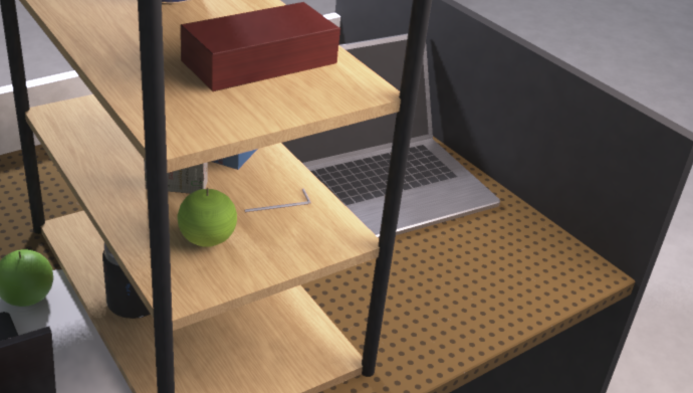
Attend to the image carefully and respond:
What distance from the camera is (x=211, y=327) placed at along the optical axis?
3.910 ft

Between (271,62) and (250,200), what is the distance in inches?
8.97

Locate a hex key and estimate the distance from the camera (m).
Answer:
(281, 206), 1.087 m

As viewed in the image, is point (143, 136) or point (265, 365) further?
point (265, 365)

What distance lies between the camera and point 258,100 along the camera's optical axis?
89.8cm

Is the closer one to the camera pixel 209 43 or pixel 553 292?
pixel 209 43

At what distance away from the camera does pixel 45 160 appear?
4.923 ft

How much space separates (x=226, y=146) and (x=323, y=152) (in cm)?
72.2

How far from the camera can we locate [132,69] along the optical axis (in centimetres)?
92.7

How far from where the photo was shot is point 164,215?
817mm

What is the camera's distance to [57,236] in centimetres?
131.6

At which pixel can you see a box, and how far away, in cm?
(258, 45), 90.4 cm

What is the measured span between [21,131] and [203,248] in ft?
1.308

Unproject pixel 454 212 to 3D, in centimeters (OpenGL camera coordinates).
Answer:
(17.9, -2.7, -146.3)

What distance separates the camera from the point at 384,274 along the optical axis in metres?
1.061

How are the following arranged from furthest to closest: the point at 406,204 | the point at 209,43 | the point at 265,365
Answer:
the point at 406,204 > the point at 265,365 > the point at 209,43

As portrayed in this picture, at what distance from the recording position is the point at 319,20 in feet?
3.163

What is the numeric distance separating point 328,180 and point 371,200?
87 mm

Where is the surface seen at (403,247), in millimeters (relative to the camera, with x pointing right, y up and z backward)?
(90, -81, -1394)
